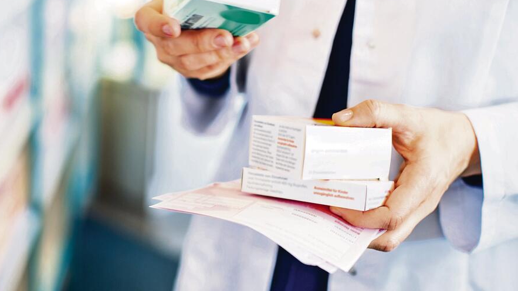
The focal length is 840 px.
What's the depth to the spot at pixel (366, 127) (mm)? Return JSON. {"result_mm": 544}
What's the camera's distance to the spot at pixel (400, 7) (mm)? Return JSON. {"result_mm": 623}
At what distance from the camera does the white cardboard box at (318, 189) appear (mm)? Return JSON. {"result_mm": 554}
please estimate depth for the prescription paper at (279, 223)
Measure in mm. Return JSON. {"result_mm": 536}
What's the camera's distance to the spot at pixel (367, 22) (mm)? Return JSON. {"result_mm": 631}
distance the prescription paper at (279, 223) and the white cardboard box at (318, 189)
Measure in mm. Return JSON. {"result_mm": 38}
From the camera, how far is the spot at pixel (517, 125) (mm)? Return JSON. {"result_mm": 596}
